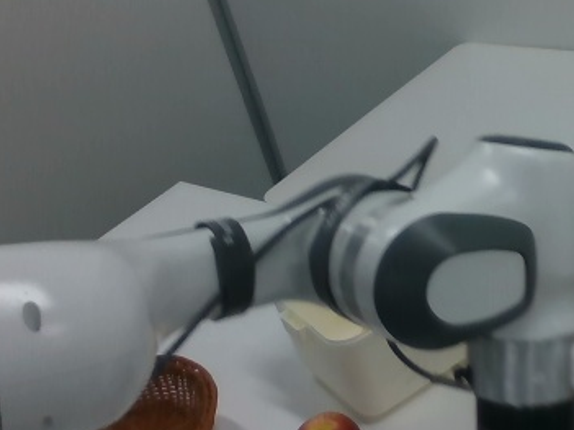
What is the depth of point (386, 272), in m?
0.585
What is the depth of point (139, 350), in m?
0.517
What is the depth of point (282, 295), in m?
0.678
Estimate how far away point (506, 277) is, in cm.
60.7
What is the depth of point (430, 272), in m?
0.583
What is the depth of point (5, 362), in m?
0.461
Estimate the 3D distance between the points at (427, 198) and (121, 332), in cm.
20.3
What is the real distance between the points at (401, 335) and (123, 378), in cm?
16.8
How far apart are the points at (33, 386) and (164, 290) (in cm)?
13.8
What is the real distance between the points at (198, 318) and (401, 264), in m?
0.147
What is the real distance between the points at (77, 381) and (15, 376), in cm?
2.9
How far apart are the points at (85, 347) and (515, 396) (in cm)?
29.2
